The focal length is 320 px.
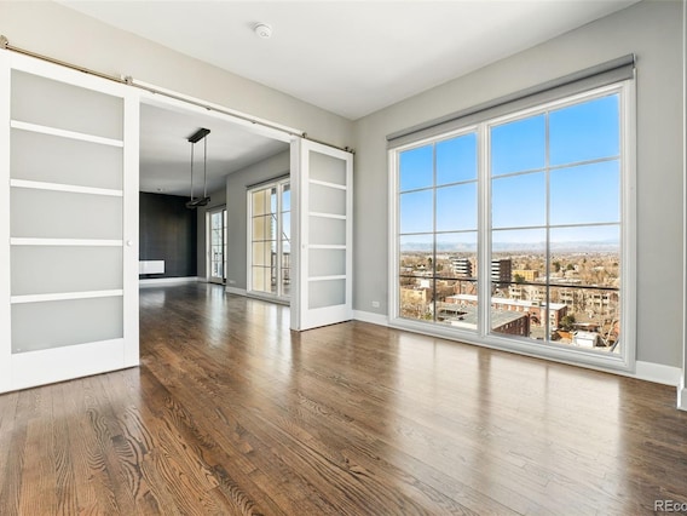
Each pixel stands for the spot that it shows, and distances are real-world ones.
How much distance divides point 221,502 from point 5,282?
223 cm

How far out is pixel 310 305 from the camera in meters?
4.21

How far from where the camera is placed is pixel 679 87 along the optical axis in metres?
2.31

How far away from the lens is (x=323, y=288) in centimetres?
440

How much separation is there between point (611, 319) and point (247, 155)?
249 inches

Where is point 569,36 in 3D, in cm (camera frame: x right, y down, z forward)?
(198, -193, 280)

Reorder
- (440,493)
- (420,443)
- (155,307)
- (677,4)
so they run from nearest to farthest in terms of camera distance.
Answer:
(440,493), (420,443), (677,4), (155,307)

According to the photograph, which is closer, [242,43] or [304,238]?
[242,43]

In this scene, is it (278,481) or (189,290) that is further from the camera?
(189,290)

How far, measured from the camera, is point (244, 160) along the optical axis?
6947mm

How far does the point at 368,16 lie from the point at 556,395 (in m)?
3.23

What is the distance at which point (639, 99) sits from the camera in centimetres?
248

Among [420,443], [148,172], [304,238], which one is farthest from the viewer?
[148,172]

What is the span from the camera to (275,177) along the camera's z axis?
6.52 m

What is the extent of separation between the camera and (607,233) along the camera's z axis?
8.77 feet

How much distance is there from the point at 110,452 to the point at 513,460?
1911mm

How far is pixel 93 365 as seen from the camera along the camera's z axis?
255 cm

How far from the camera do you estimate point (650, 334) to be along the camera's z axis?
2446 millimetres

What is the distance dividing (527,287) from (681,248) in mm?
1101

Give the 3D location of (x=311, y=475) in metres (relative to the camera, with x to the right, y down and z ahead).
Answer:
(-0.14, 0.94, 1.40)

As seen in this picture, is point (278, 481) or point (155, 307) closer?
point (278, 481)

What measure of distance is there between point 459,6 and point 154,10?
2423mm

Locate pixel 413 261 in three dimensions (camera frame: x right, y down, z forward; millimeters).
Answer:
(902, 40, 4153)
